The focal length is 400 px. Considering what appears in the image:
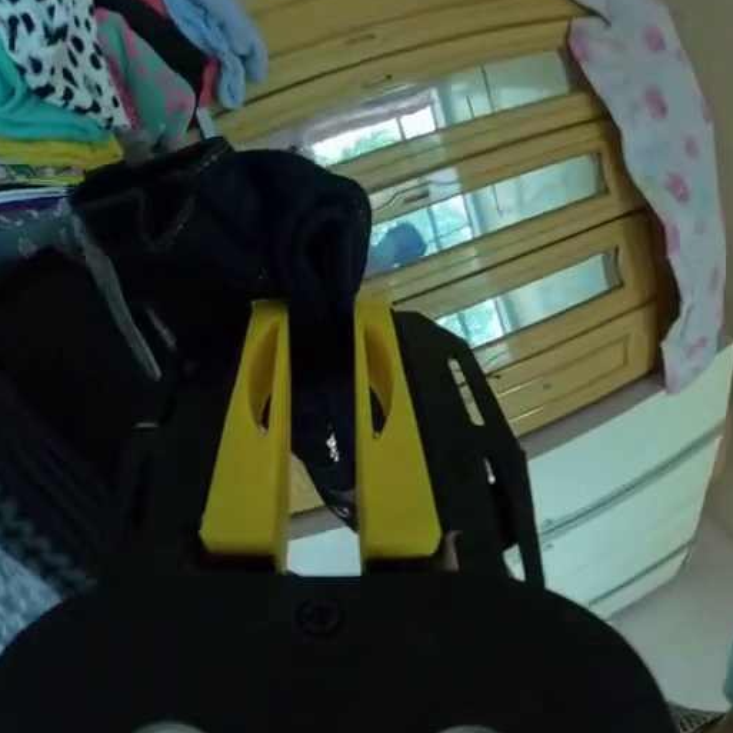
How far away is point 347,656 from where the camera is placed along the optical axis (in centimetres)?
4.7

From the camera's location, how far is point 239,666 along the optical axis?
0.045 meters

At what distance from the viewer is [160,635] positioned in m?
0.045

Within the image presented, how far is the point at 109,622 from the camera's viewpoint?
45mm

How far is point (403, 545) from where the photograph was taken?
0.068 meters

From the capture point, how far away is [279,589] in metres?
0.053

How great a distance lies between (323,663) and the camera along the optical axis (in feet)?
0.151
